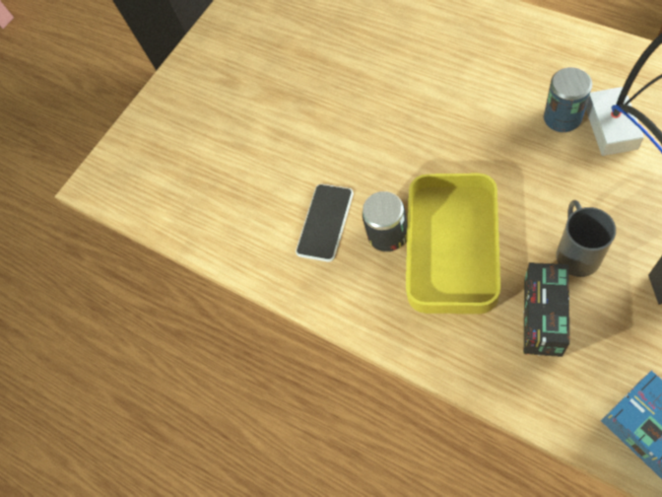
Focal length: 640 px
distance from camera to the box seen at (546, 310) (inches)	39
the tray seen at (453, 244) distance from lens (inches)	46
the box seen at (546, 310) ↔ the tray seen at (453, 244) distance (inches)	9
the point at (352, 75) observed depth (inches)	54
